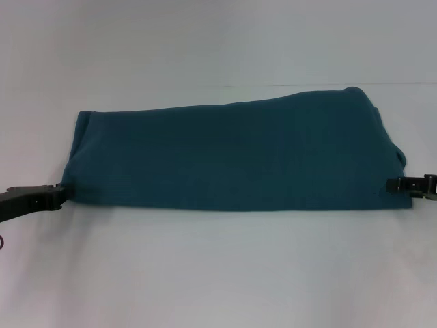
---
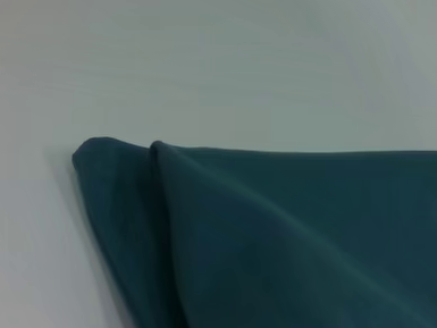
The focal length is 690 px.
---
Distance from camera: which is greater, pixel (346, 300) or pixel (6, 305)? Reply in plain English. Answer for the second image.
In terms of distance to the camera, between pixel (346, 300) and pixel (6, 305) the larger belongs to pixel (346, 300).
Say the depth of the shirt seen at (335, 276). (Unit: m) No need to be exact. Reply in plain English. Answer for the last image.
Measured from the camera, the shirt seen at (335, 276) is 0.31 metres away.
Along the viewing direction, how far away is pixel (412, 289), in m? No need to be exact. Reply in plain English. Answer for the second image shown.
The distance between the lens and pixel (412, 289) is 0.33 metres.
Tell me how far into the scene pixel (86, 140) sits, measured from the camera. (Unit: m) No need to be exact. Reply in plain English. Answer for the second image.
Along the camera's viewing axis, pixel (86, 140) is 0.32 metres out.
